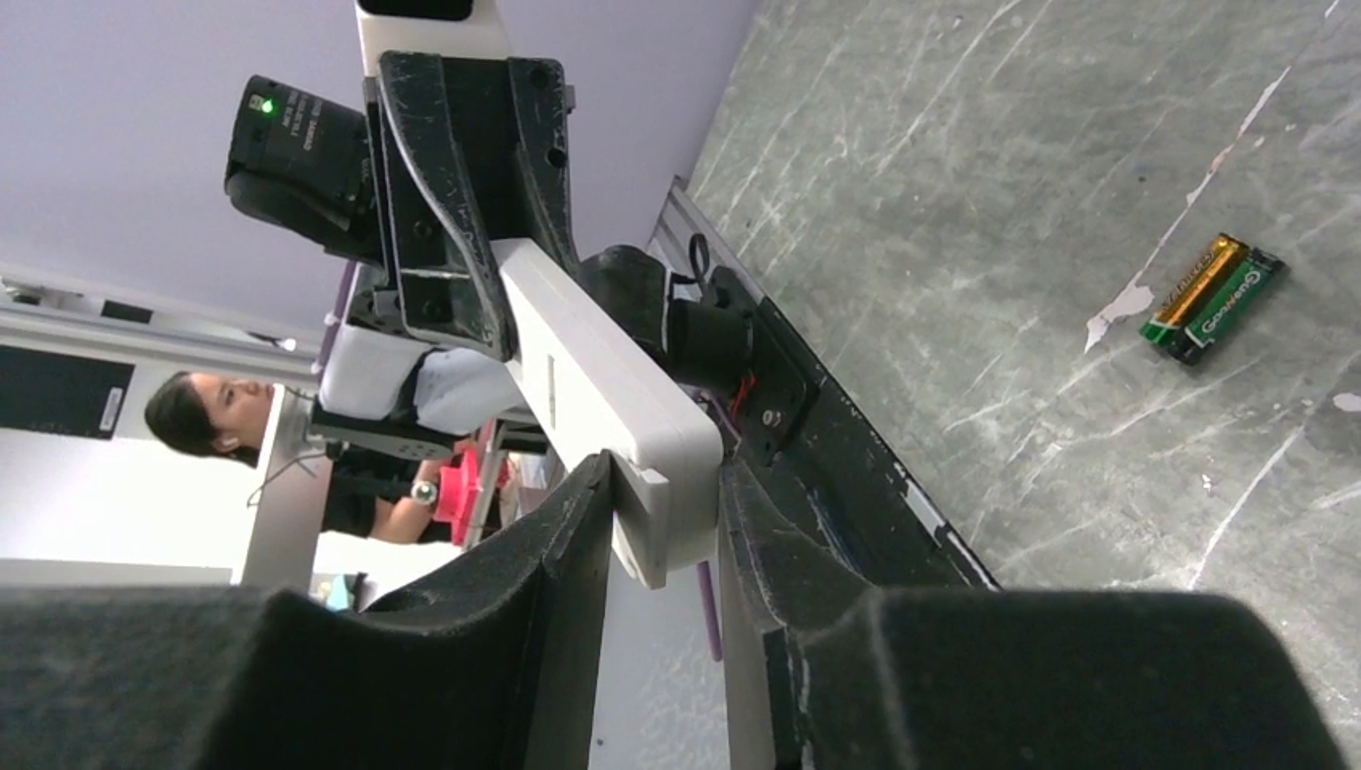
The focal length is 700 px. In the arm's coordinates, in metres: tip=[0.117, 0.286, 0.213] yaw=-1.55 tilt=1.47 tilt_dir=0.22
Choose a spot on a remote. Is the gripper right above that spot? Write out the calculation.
Remote: at (602, 377)
Going straight down, the gripper lands at: (1227, 561)
Error right in the image ≈ -0.001 m
Error up in the image ≈ 0.019 m
Image right, in the arm's axes = (cos(yaw), sin(yaw)) = (cos(-1.55), sin(-1.55)) = (0.021, -1.000)
Image up, in the arm's axes = (-sin(yaw), cos(yaw)) = (1.000, 0.021)
Move = error right × image right + error up × image up = -0.001 × (0.021, -1.000) + 0.019 × (1.000, 0.021) = (0.019, 0.001) m
New position = tip + move = (0.117, 0.286) + (0.019, 0.001) = (0.136, 0.287) m
Distance to move = √(0.019² + 0.001²) = 0.019 m
Lined up (within 0.02 m)? 0.019 < 0.02, so yes
